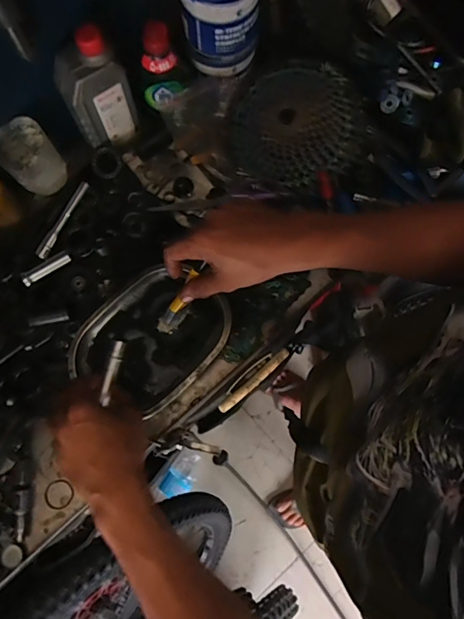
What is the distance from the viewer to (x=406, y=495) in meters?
0.295

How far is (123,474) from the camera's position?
386mm

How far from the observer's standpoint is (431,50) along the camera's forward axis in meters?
0.609

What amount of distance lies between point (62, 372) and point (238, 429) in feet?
2.875

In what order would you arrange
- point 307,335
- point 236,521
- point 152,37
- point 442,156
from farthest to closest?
1. point 236,521
2. point 307,335
3. point 442,156
4. point 152,37

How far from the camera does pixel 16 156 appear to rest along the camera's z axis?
0.596 m

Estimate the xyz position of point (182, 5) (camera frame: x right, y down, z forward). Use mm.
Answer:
(-60, -371, 524)

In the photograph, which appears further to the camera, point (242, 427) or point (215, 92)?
point (242, 427)

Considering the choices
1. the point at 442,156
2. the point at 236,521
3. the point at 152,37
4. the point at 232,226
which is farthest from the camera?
the point at 236,521

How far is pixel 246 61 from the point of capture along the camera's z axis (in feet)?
1.982

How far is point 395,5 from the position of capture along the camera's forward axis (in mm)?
618

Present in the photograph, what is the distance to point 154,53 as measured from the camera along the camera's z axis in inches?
21.19

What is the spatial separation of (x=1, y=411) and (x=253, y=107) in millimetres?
540

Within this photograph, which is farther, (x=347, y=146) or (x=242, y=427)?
(x=242, y=427)

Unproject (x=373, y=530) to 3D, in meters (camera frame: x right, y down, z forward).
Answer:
(0.108, 0.168, 0.327)

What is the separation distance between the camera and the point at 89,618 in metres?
0.985

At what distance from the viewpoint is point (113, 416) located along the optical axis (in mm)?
423

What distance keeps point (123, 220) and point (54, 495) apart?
38.0cm

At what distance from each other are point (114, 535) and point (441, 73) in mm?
702

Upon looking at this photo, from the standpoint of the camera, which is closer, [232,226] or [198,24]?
[232,226]

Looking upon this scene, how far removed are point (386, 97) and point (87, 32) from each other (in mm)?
385

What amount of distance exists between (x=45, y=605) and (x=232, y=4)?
3.023 feet

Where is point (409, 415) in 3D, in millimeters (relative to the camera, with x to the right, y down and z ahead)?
(126, 75, 304)
